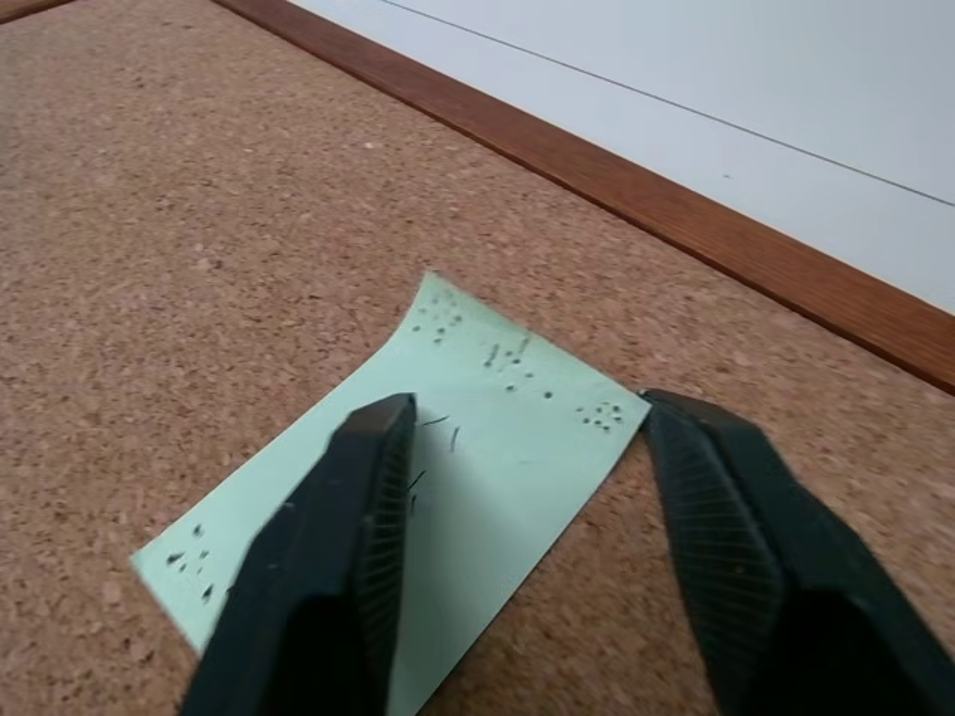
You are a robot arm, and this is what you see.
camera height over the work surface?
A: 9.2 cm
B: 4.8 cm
A
